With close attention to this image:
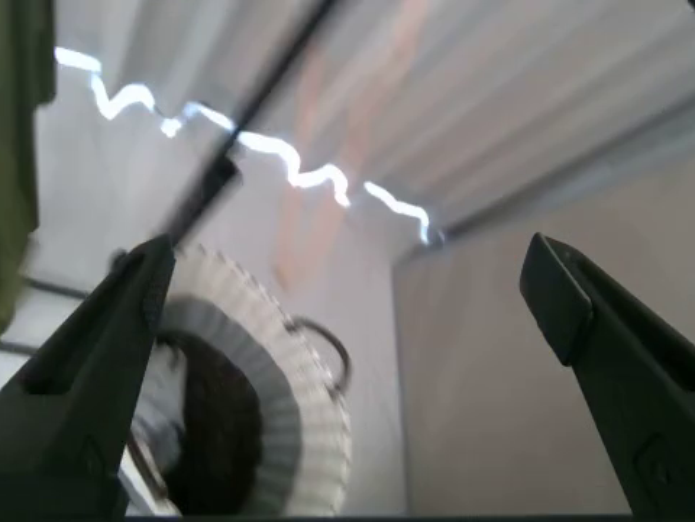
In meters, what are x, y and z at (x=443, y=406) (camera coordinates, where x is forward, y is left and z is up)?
(1.379, -0.278, -0.416)

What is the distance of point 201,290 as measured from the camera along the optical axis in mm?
877

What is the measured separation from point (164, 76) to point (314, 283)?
0.728 m

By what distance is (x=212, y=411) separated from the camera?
1.120 m

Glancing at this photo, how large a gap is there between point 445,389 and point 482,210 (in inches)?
26.49

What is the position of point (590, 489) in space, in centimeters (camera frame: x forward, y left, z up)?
(105.0, -52.4, -49.2)

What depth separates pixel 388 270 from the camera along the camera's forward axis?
1.689 meters

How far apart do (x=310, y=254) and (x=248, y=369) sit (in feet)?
1.889

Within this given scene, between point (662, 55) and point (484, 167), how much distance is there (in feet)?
1.828

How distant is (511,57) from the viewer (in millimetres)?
1224

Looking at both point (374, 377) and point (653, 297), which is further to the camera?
point (374, 377)

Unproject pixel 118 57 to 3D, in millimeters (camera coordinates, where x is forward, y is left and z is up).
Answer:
(1177, 586, 523)

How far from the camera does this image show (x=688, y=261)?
3.479ft

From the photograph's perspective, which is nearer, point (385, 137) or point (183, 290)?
point (183, 290)

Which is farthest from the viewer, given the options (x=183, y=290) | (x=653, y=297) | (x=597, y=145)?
(x=597, y=145)

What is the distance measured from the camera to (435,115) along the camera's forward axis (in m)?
1.407

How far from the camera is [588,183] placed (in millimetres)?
1337

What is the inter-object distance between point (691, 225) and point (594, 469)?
571 millimetres

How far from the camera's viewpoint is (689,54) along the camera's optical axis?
3.788 feet

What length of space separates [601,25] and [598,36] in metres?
0.031

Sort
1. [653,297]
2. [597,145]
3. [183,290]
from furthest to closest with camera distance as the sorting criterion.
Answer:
1. [597,145]
2. [653,297]
3. [183,290]

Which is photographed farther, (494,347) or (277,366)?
(494,347)

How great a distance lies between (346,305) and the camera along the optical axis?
152.2 centimetres
